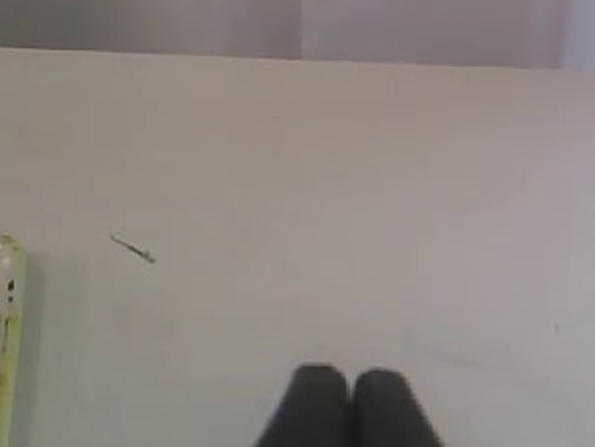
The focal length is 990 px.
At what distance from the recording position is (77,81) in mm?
709

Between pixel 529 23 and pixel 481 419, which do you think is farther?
pixel 529 23

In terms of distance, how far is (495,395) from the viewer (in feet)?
1.364

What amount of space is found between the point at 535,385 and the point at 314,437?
1.140 ft

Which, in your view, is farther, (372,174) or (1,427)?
(372,174)

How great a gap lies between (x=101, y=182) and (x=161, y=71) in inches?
6.64

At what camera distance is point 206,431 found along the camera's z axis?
15.78 inches

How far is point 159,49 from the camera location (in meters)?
0.760

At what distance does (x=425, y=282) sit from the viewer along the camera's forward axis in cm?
48.9

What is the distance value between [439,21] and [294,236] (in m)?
0.279

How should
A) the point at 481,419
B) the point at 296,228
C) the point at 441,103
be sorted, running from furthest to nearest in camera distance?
the point at 441,103 → the point at 296,228 → the point at 481,419

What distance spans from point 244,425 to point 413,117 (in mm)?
310

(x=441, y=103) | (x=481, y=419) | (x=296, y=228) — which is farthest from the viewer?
(x=441, y=103)

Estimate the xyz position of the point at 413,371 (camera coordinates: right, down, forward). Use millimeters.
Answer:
(12, 15, 100)

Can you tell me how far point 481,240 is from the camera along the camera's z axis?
521 millimetres

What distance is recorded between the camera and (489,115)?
658 millimetres

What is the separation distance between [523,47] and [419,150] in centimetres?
17.7

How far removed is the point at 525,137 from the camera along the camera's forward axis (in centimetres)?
62.8

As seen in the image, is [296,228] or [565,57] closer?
[296,228]

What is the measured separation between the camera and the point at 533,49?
2.414 feet

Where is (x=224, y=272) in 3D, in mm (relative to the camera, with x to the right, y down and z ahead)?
(-36, 24, 498)

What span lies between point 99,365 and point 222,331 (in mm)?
56

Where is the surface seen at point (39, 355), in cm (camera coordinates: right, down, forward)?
(-11.2, 5.7, 44.3)
